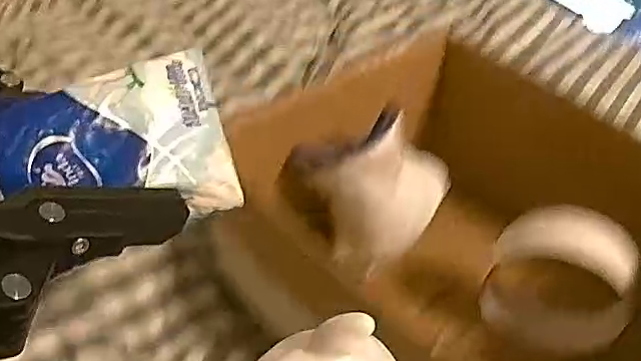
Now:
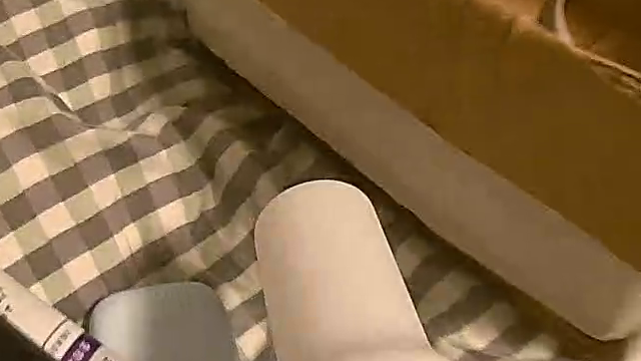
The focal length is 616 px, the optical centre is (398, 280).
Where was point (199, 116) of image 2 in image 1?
[227, 350]
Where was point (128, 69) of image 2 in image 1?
[174, 304]
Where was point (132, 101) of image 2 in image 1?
[177, 330]
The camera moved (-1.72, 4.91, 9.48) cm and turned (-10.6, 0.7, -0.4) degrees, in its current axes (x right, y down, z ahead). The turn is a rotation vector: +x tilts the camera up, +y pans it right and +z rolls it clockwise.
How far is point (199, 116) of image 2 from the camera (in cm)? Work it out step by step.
Same point in image 1: (227, 350)
Lens distortion: too large to triangulate
Depth by eye: about 23.7 cm
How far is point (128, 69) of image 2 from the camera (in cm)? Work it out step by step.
Same point in image 1: (174, 304)
Lens distortion: too large to triangulate
Depth by eye: about 23.9 cm
